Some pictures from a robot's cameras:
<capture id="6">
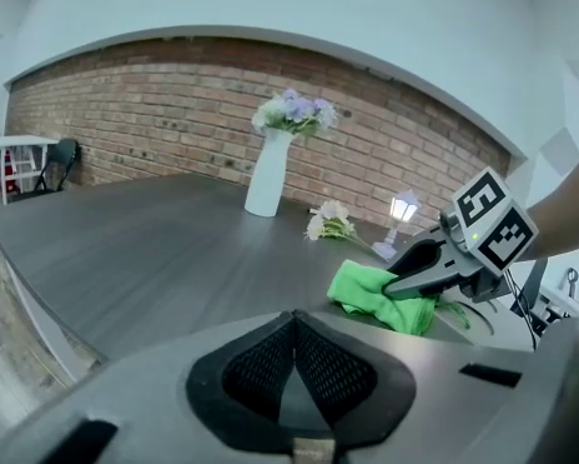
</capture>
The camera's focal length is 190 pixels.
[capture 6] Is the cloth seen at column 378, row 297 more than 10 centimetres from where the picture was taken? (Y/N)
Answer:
Y
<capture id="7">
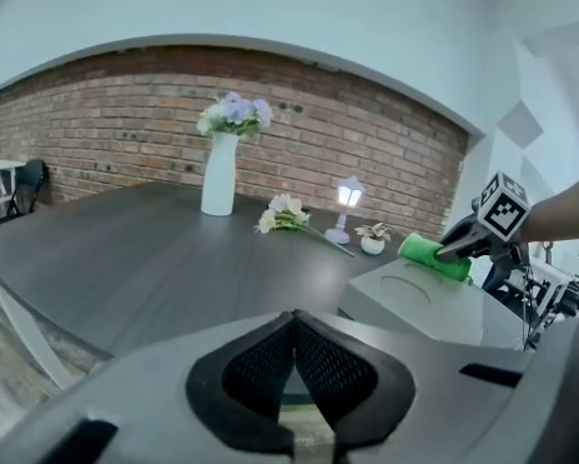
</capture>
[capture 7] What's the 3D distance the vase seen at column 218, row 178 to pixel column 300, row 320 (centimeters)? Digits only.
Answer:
49
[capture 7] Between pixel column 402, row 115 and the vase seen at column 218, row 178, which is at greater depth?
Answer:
pixel column 402, row 115
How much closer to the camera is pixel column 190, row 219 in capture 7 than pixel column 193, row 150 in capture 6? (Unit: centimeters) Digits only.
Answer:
34
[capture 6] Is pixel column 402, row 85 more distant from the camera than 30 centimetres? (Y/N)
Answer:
Y
